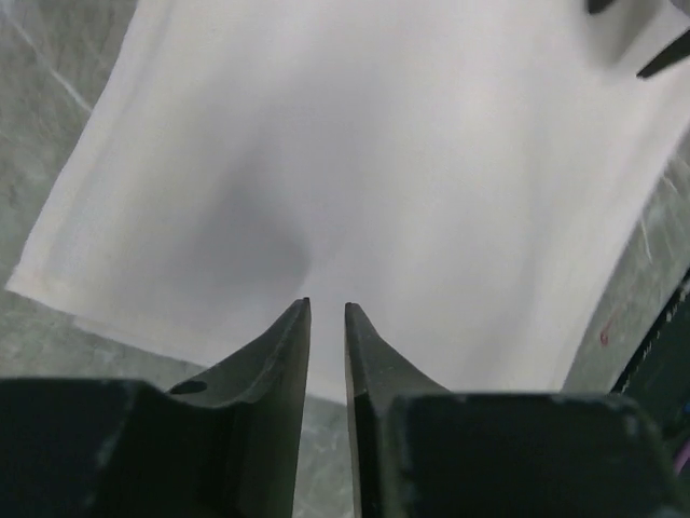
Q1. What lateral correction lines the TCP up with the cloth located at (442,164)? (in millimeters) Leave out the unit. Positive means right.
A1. +51

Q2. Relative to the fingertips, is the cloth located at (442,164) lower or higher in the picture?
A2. higher

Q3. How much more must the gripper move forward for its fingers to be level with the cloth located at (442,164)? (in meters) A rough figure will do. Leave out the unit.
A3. 0.08

